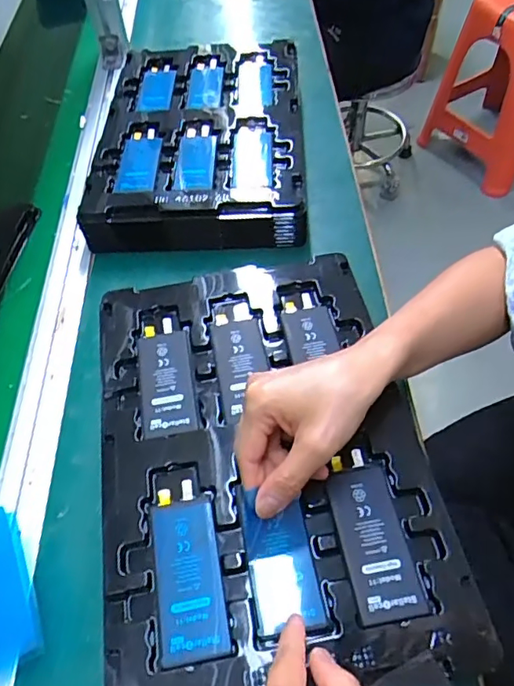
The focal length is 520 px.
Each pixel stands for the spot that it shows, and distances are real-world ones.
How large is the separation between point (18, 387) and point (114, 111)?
35.8 cm

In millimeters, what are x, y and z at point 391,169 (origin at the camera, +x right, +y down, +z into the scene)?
(401, -517, 1561)

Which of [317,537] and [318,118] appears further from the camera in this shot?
[318,118]

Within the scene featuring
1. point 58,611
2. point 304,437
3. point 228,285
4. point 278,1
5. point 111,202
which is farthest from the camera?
point 278,1

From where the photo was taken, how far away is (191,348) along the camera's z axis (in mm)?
437

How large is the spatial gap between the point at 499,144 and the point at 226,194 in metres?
1.24

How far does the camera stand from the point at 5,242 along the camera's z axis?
0.56 meters

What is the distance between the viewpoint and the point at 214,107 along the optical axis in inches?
24.07

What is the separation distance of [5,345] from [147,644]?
308mm

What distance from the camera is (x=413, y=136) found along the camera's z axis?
5.595 ft

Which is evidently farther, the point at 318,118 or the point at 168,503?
the point at 318,118

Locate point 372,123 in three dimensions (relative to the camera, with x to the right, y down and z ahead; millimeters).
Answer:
(352, -669, 1600)

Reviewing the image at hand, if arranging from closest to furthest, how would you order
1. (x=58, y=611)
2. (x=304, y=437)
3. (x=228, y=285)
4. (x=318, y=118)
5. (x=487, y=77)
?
(x=304, y=437) < (x=58, y=611) < (x=228, y=285) < (x=318, y=118) < (x=487, y=77)

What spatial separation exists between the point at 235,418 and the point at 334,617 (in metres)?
0.15

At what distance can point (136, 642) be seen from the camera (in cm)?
31.7

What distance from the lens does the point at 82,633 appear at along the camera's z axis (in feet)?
1.18

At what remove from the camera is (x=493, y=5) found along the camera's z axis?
1.28 metres

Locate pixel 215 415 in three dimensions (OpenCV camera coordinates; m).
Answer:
(-0.032, 0.056, 0.401)

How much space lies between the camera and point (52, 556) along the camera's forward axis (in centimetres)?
38.6

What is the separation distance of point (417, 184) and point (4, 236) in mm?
1354

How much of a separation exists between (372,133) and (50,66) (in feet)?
3.14

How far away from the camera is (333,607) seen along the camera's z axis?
0.32 m

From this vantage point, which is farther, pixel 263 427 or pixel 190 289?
pixel 190 289
